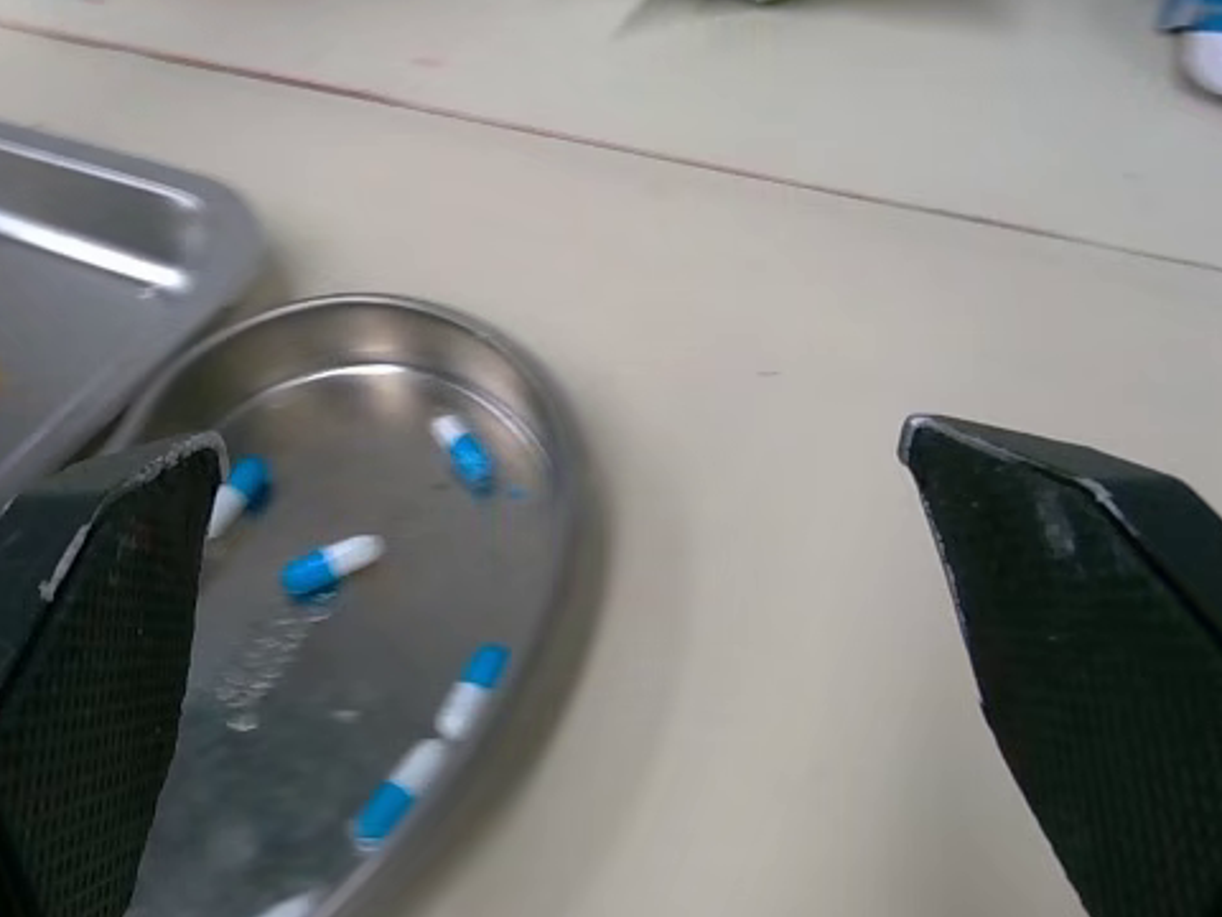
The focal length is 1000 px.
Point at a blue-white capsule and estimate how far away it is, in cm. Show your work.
Location: (462, 709)
Endpoints: (446, 736), (498, 646)
Size in pixels = √((498 - 446)² + (736 - 646)²) = 104 px
Actual size ≈ 2.0 cm
Depth = focal length × actual size / size in pixels = 1000 × 2.0 / 104 = 19.2 cm
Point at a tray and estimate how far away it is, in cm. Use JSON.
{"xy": [67, 258], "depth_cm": 31.8}
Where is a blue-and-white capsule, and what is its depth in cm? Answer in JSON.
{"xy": [474, 467], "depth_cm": 22.8}
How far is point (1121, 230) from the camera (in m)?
0.271
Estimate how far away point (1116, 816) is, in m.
0.070
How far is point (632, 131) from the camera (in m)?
0.330
